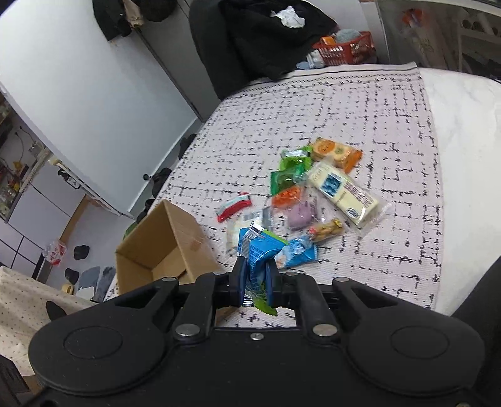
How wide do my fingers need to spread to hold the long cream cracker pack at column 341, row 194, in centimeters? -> About 4.4cm, judging by the image.
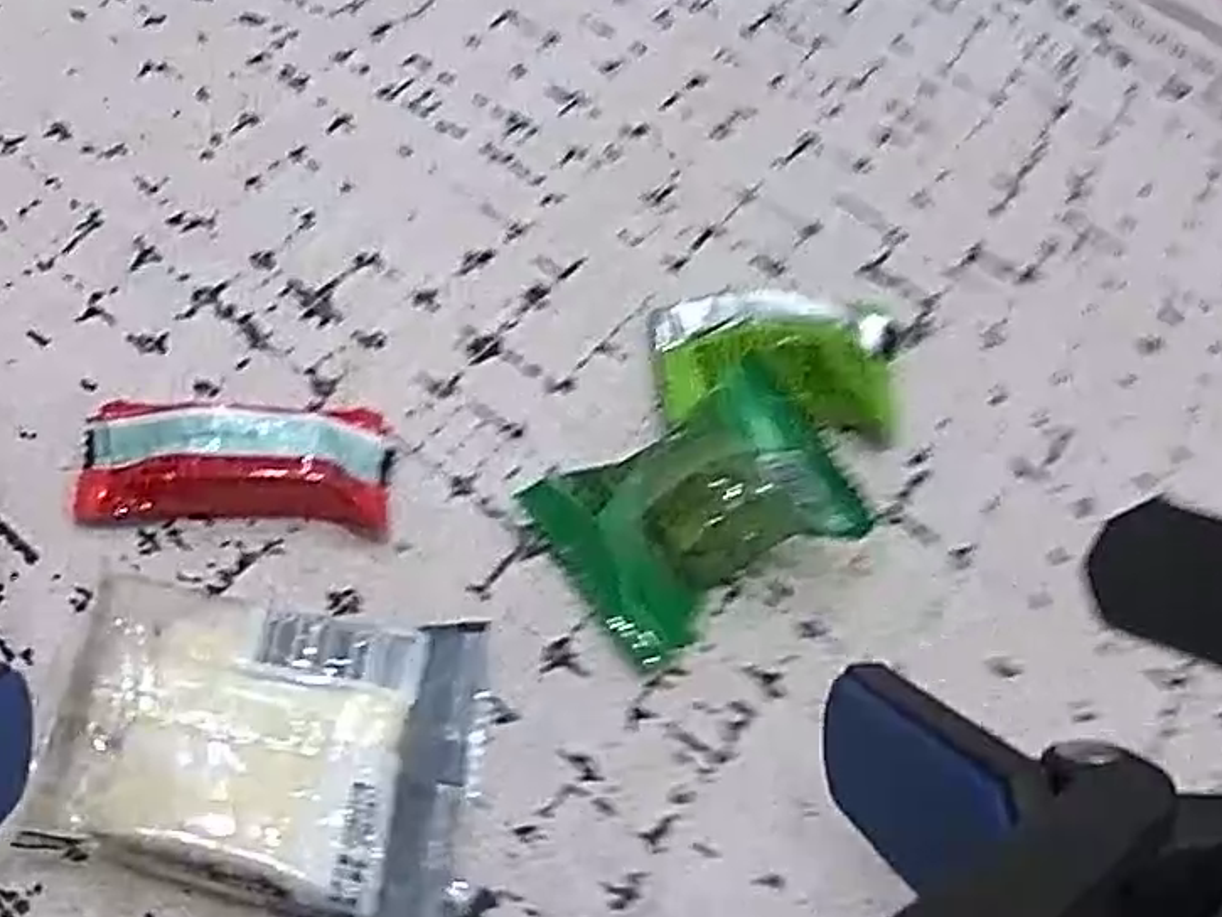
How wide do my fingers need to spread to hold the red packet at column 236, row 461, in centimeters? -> About 2.7cm, judging by the image.
